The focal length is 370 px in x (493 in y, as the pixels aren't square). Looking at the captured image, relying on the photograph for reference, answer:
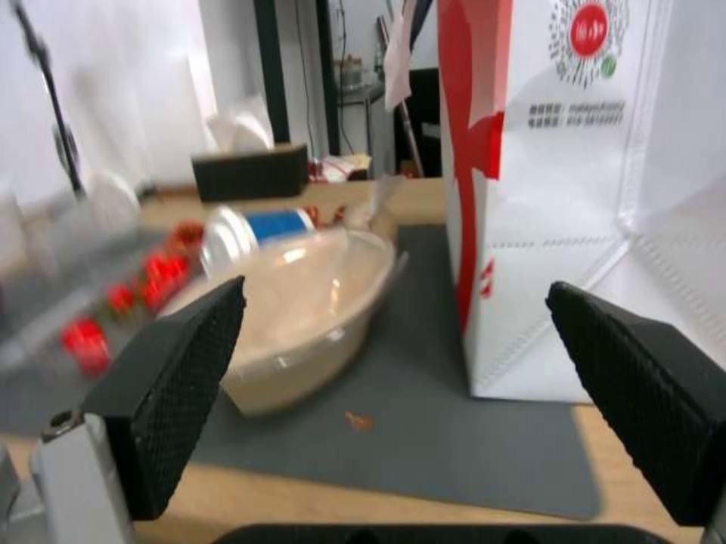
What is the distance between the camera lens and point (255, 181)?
783 mm

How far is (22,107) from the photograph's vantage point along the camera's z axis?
38.74 inches

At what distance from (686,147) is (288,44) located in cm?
105.3

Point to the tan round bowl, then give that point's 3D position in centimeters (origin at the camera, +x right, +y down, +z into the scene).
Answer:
(303, 302), at (-5.8, 2.3, 35.9)

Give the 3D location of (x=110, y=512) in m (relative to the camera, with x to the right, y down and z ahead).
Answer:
(-0.042, 0.030, 0.061)

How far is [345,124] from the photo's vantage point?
1.85 meters

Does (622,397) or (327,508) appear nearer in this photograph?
(622,397)

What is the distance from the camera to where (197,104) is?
0.83 m

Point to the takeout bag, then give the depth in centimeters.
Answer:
(575,211), 23.2 centimeters

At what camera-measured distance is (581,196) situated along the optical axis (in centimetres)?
22.9

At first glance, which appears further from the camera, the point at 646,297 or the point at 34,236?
the point at 34,236

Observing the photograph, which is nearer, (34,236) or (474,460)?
(474,460)

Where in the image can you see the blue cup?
[261,226]

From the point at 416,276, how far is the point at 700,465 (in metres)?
0.38

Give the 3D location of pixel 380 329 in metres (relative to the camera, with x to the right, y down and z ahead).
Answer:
(0.017, 0.044, 0.374)

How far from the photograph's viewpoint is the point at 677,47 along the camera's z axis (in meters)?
0.20

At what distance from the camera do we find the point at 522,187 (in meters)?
0.23

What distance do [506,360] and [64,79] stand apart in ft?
3.83

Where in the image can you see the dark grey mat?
[423, 431]

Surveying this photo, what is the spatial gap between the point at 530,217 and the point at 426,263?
0.24 m

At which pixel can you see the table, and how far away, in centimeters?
[303,494], 23.7 centimeters

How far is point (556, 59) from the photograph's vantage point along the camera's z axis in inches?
8.21
